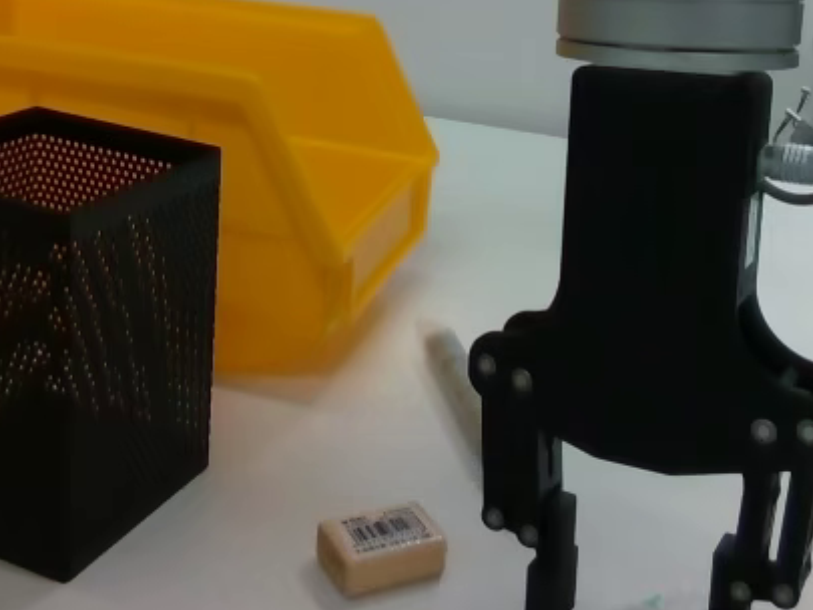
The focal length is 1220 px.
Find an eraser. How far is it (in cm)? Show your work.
Location: (382, 548)
Edge pixels: (320, 564), (444, 536)
Span in pixels = sqrt((444 - 320)**2 + (564 - 536)**2) = 127 px
Physical span ~ 3.6 cm
Distance = focal length * physical span / span in pixels = 1220 * 3.6 / 127 = 34.6 cm
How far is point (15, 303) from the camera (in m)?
0.320
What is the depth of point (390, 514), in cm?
36.1
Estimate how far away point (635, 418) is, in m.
0.244
